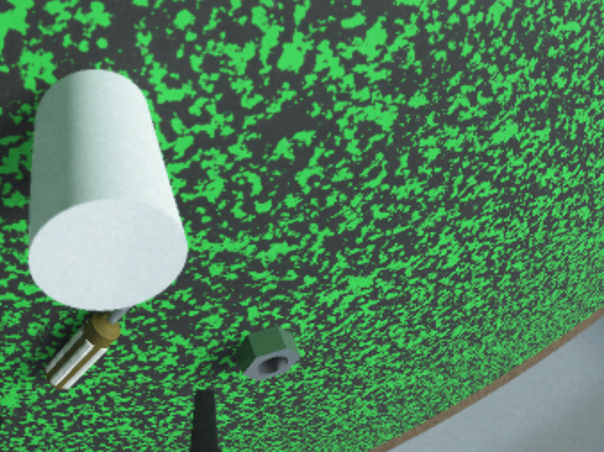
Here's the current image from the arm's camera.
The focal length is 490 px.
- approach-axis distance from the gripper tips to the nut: 7.5 cm.
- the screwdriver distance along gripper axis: 3.9 cm.
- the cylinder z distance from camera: 8.2 cm.
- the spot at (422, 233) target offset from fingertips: Right by 13.0 cm, up by 2.0 cm, forward by 8.9 cm.
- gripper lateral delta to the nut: Right by 5.7 cm.
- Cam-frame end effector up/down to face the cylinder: Up.
